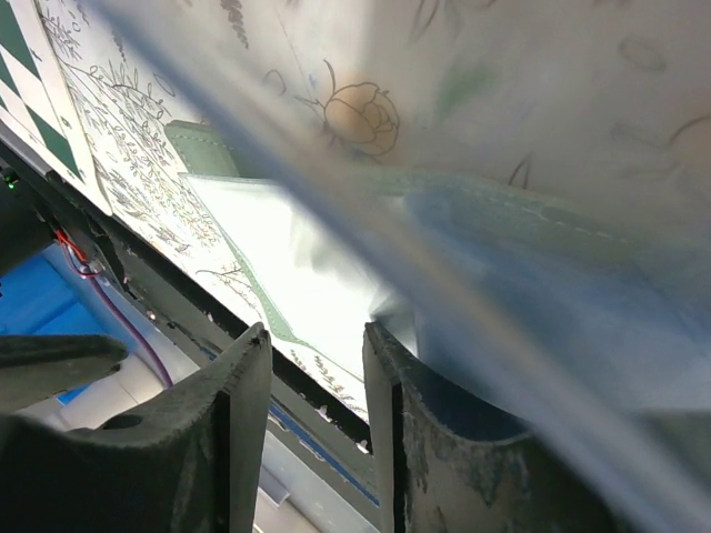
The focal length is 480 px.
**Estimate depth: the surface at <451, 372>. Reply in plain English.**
The camera is separated from the surface at <451, 372> by 14.1 cm.

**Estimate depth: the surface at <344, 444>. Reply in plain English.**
The camera is separated from the surface at <344, 444> by 26.2 cm.

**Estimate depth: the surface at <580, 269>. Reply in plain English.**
The camera is separated from the surface at <580, 269> by 8.9 cm.

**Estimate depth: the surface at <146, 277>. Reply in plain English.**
The camera is separated from the surface at <146, 277> by 31.3 cm.

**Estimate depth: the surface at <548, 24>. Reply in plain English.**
The camera is separated from the surface at <548, 24> by 6.8 cm.

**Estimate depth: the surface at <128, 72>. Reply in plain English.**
The camera is separated from the surface at <128, 72> by 15.2 cm.

